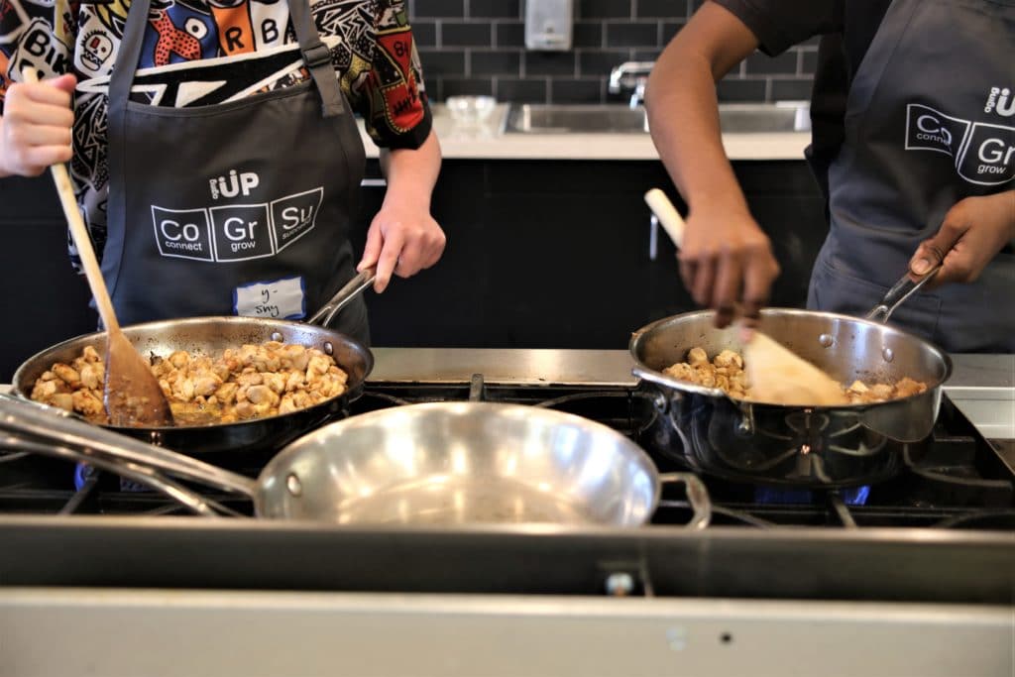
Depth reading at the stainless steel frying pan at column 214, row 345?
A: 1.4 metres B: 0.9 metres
A: 1.4 metres
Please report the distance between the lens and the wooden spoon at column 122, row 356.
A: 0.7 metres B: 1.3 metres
B: 1.3 metres
